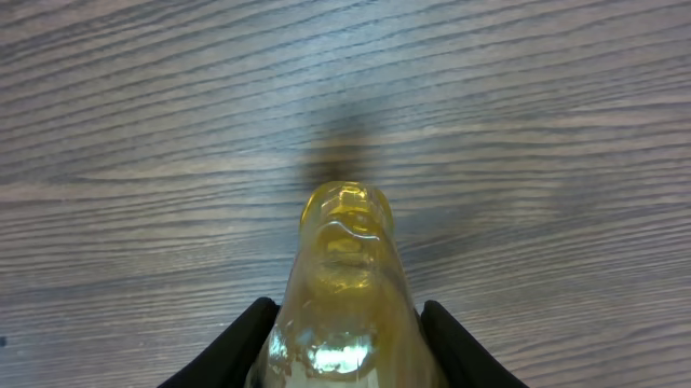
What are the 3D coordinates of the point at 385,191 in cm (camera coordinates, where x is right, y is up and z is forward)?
(2.6, 0.2, 23.0)

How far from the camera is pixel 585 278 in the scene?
0.248 meters

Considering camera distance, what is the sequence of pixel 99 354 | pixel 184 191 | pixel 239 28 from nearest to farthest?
1. pixel 239 28
2. pixel 184 191
3. pixel 99 354

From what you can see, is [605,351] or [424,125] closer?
[424,125]

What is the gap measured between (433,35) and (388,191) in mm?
99

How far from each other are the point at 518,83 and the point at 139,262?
27.3cm

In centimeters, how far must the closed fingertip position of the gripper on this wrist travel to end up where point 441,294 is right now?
17.0

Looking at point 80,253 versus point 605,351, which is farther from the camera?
point 605,351

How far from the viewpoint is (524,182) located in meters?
0.231

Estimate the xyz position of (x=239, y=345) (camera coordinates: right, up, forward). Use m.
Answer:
(-0.021, -0.030, 0.070)

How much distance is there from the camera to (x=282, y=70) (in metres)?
0.212

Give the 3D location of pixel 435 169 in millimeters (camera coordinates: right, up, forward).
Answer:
(58, 16, 228)

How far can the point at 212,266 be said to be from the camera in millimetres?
238

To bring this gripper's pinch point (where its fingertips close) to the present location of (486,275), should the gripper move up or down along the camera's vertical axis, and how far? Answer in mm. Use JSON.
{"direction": "down", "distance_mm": 23}

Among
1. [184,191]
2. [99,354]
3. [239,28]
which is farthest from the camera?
[99,354]

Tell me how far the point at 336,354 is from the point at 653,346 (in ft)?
1.037

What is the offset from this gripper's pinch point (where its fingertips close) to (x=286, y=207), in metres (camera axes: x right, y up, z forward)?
(-0.038, 0.025, 0.135)

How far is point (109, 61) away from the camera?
0.681 feet

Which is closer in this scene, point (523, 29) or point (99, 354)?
point (523, 29)

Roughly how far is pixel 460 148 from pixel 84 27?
9.34 inches

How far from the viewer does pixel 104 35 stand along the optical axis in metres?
0.204

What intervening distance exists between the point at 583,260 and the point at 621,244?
28mm

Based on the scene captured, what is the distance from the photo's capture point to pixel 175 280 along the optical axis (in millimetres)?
239

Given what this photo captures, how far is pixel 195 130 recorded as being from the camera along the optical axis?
0.218 meters

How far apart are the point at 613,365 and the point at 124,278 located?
364 millimetres

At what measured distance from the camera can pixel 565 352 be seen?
26.1 cm

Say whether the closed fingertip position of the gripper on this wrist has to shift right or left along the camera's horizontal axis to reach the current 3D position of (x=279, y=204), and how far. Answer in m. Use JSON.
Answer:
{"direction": "left", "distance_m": 0.043}
